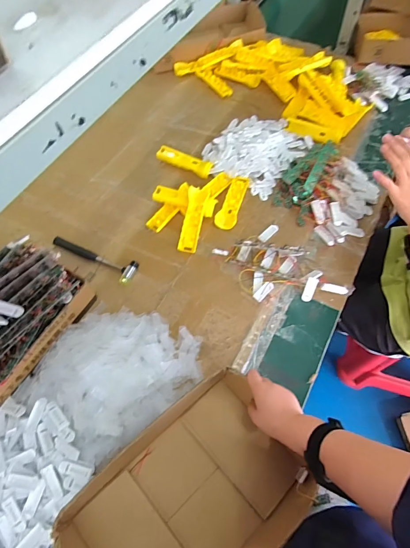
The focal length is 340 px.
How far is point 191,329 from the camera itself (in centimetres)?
73.4

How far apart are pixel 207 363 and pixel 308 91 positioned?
2.915ft

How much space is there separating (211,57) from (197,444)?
1.20 meters

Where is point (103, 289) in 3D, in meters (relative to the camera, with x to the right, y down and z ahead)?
(-0.241, 0.036, 0.802)

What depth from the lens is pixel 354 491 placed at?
0.38 meters

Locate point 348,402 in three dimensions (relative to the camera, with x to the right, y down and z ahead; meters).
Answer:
(0.597, 0.531, 1.402)

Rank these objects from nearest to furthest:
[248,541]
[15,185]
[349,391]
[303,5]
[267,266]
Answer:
[15,185]
[248,541]
[267,266]
[349,391]
[303,5]

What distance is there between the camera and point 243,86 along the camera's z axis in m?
1.14

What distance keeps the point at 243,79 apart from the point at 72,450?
117.4 cm

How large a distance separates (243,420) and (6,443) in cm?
43.2

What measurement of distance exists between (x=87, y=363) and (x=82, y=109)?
472 millimetres

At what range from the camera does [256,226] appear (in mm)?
845

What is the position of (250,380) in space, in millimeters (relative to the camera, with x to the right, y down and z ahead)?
(79, 184, 587)

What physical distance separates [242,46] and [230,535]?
4.443 ft

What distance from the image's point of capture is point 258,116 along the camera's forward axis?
41.50 inches

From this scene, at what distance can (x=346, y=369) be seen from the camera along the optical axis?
1.37m

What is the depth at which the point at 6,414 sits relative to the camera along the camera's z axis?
0.65 meters

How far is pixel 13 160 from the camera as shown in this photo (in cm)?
28.1

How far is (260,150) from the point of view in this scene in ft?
3.07

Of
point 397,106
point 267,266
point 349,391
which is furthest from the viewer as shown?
point 349,391

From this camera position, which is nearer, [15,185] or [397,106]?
[15,185]

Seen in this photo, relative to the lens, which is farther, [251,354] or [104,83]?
[251,354]

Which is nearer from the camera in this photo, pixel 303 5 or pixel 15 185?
pixel 15 185
